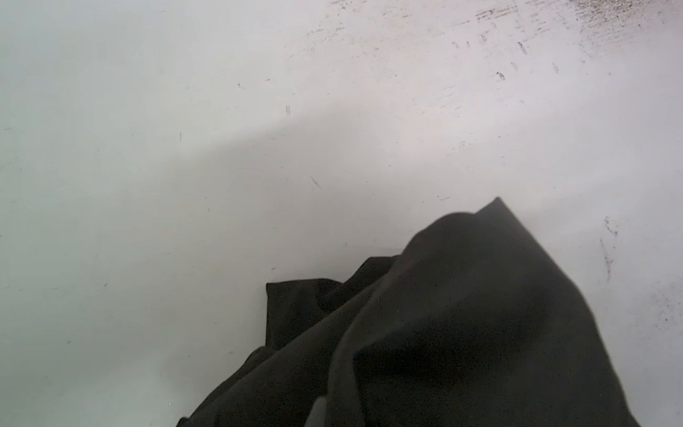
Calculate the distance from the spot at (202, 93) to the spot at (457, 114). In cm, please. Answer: 20.5
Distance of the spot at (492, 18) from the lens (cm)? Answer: 32.5
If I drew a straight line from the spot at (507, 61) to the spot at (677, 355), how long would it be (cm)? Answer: 24.7
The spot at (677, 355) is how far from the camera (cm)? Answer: 23.6
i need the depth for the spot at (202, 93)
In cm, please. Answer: 28.0
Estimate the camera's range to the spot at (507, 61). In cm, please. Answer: 30.9
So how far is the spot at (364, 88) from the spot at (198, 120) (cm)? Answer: 13.3
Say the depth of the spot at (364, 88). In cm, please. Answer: 29.1
